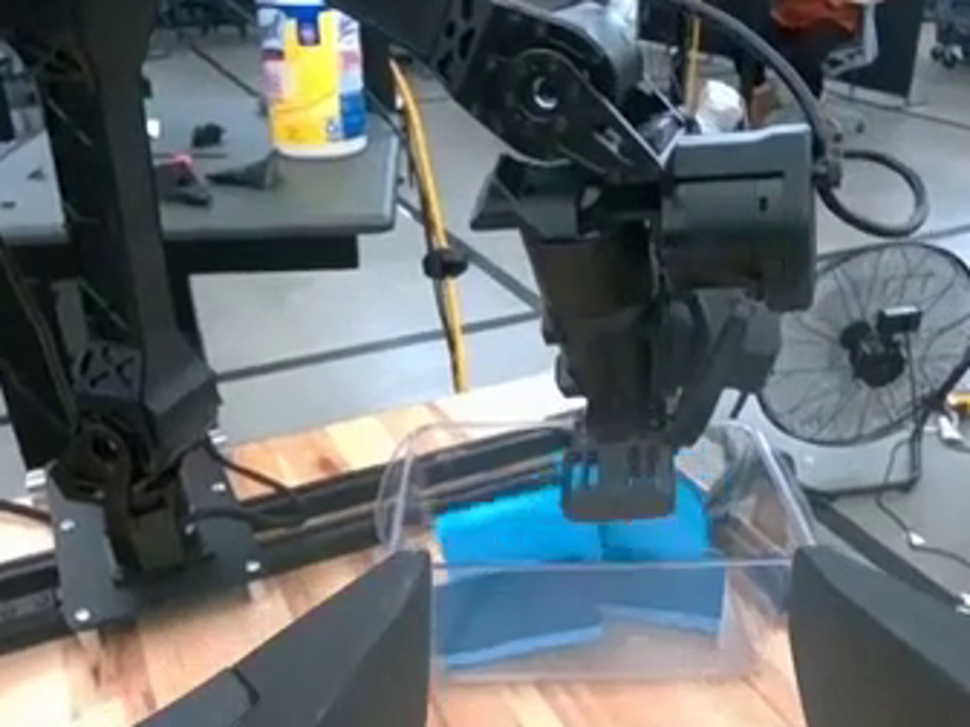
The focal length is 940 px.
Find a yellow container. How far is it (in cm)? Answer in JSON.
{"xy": [304, 70], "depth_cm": 101.6}
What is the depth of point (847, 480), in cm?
227.7
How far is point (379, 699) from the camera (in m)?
0.079
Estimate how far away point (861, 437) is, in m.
2.220
